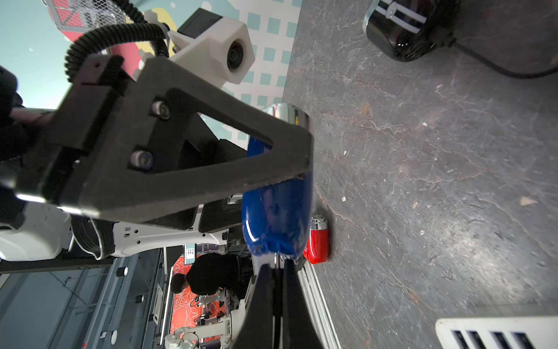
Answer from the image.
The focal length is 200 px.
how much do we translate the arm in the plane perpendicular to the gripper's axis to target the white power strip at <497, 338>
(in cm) right by 11.5 cm; down by 3.0 cm
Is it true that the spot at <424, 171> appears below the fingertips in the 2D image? no
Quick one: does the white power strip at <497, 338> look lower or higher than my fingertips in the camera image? lower
